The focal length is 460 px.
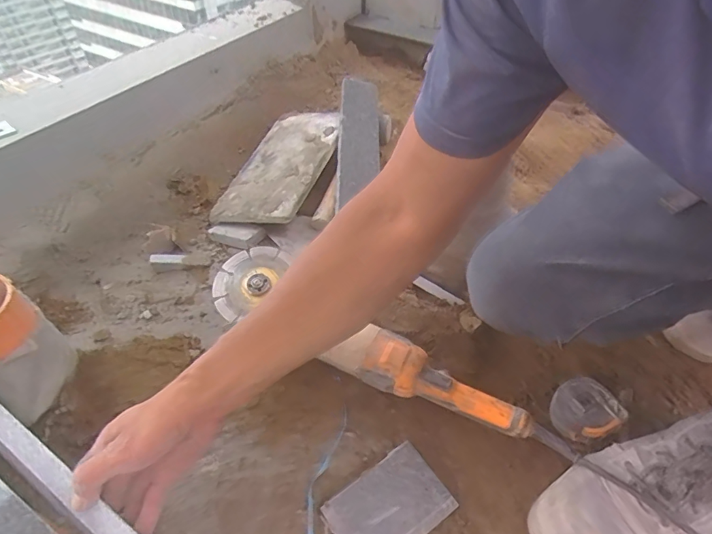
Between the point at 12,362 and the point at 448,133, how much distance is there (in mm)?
499

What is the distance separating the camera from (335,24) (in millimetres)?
1208

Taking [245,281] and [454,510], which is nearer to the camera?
[454,510]

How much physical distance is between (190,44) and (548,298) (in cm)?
84.0

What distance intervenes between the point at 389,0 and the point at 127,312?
1029 millimetres

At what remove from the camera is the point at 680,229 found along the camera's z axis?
38.3 centimetres

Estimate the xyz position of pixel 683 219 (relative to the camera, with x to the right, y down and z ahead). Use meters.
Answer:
(0.270, -0.039, 0.379)

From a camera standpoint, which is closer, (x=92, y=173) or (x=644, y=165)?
(x=644, y=165)

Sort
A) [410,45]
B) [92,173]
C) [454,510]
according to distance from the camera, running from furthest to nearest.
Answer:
[410,45] > [92,173] > [454,510]

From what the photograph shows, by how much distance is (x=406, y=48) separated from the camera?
3.975 feet

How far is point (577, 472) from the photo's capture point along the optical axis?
1.560ft

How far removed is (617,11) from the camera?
0.663 ft

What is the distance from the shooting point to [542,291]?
0.448 meters

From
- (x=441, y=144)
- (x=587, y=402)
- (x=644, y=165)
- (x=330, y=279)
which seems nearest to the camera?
(x=441, y=144)

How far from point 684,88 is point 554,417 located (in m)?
0.446

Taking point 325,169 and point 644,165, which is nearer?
point 644,165

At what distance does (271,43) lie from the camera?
3.483 ft

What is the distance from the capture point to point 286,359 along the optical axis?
411mm

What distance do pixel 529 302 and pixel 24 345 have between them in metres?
0.522

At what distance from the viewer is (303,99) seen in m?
1.142

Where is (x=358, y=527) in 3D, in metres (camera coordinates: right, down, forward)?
(0.002, 0.266, 0.470)

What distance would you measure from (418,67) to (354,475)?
3.378 feet

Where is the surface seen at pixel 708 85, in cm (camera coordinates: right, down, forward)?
(15.2, -7.8, 19.8)
